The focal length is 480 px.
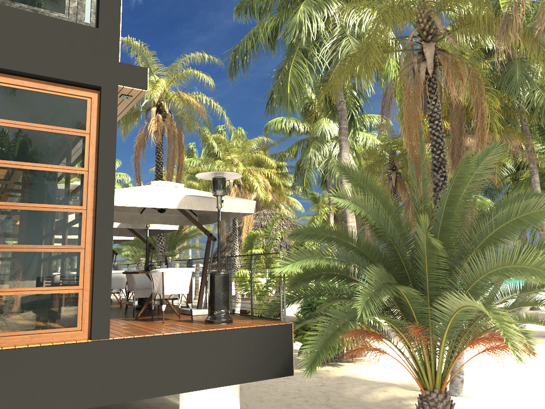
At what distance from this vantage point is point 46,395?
16.5 feet

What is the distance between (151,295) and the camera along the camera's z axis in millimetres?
7947

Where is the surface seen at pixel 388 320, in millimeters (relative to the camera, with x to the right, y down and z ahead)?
(1681, 1673, 6975)

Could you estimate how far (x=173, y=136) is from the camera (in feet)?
70.1

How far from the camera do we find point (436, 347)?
297 inches

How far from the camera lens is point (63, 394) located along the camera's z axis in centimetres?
511

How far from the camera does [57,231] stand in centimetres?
534

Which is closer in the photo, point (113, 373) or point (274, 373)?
point (113, 373)

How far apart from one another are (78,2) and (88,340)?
3.98 metres

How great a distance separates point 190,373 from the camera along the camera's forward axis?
5.88 m

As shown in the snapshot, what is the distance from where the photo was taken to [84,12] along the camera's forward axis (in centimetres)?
579

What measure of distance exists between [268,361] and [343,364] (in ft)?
23.7

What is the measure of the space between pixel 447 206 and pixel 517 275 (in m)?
1.36

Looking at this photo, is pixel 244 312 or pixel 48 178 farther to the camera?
pixel 244 312

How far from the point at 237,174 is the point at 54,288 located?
2967 mm

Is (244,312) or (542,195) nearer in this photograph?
(542,195)

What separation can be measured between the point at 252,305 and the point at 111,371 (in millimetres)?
2734

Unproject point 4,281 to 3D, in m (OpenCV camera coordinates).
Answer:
(-2.79, 0.80, 5.02)

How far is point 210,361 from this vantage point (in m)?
6.03

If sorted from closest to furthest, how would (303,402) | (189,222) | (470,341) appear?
1. (470,341)
2. (303,402)
3. (189,222)

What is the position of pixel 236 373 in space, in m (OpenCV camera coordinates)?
(-0.47, 2.17, 6.20)

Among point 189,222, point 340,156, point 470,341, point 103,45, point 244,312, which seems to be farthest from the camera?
point 244,312

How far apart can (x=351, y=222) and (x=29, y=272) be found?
11.0 meters
